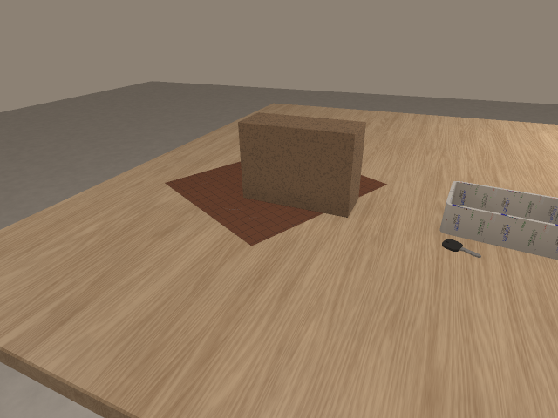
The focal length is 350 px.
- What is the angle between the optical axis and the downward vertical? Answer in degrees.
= 62
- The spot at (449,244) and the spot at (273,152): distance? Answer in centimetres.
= 29.9
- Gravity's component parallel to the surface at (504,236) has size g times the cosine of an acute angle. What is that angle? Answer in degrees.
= 0
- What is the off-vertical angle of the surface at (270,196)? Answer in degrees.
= 0
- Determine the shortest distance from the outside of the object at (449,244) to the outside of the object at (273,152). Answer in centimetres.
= 14.4
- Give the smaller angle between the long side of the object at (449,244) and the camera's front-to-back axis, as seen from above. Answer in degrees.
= 41
